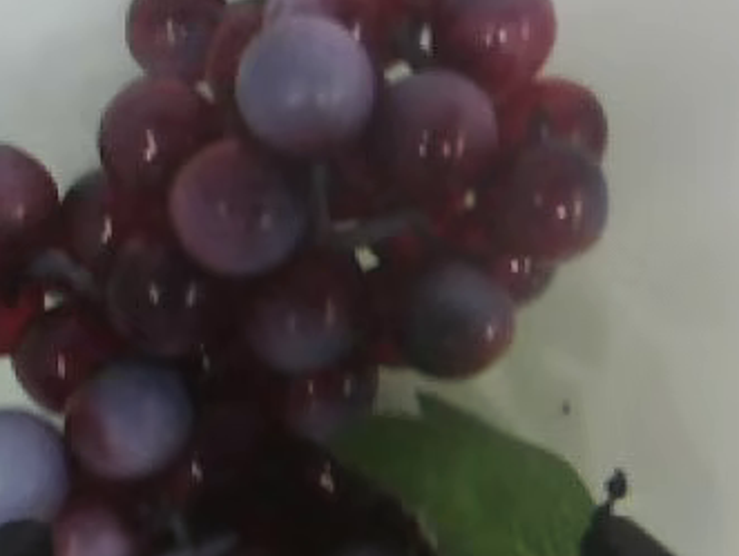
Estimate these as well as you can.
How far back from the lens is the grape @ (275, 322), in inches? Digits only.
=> 5.9
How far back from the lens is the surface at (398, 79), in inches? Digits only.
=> 6.1
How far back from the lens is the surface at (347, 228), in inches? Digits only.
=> 6.2
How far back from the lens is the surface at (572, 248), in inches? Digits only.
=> 6.1
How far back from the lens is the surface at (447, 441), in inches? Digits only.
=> 6.3
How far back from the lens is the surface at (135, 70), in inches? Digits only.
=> 7.9
